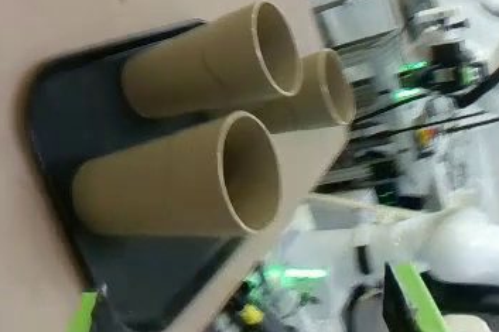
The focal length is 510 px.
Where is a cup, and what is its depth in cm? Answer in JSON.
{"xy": [204, 180], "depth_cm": 32.4}
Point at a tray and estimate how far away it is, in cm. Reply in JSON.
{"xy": [79, 116], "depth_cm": 42.2}
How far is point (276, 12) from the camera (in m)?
0.461
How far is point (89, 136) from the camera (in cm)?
42.8
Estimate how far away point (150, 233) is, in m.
0.372
